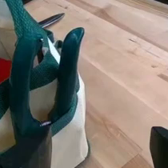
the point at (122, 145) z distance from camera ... 28.3 centimetres
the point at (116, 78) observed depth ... 35.8 centimetres
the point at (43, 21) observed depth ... 52.4 centimetres
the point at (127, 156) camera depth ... 27.2 centimetres
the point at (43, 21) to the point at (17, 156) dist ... 47.6 centimetres
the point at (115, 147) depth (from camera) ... 28.3 centimetres
